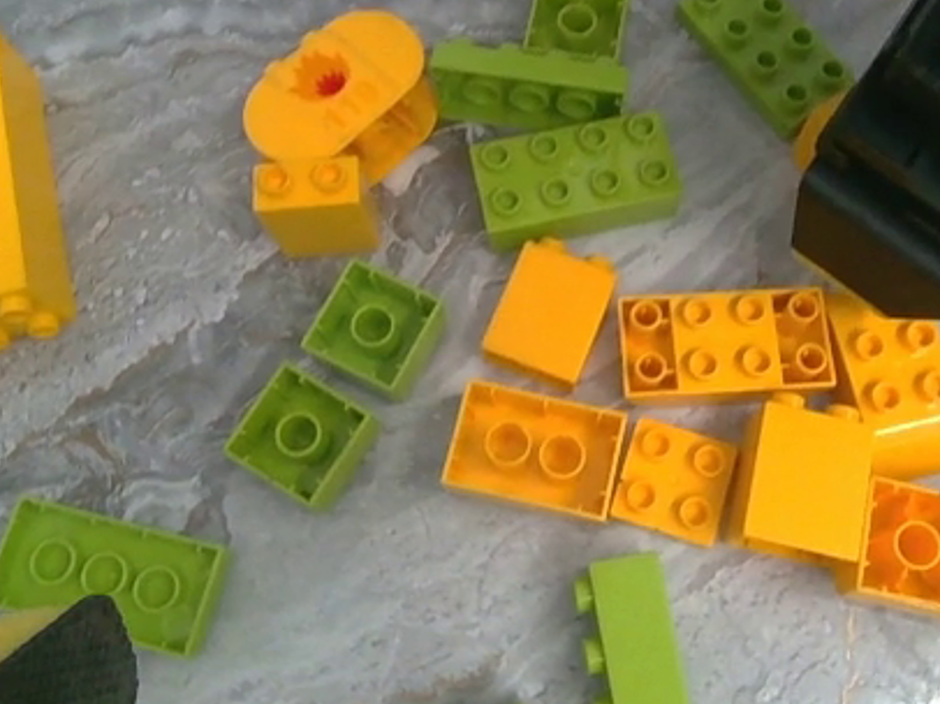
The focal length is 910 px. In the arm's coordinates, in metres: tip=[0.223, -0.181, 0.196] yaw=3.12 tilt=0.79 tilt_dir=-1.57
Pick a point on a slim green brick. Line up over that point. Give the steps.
Slim green brick: at (644, 684)
Spot straight below the gripper: (573, 650)
Error right in the picture ≈ 0.018 m
Error up in the picture ≈ -0.008 m
Picture right, in the arm's axes = (cos(yaw), sin(yaw)) = (cos(3.12), sin(3.12)) = (-1.000, 0.022)
Picture up, in the arm's axes = (-sin(yaw), cos(yaw)) = (-0.022, -1.000)
Move = error right × picture right + error up × picture up = 0.018 × (-1.000, 0.022) + (-0.008) × (-0.022, -1.000) = (-0.018, 0.008) m
Goal = tip + move = (0.223, -0.181) + (-0.018, 0.008) = (0.205, -0.173) m
Distance to move = √((-0.018)² + 0.008²) = 0.01970 m
Lined up to begin with (within 0.02 m)? 0.01970 < 0.02, so yes
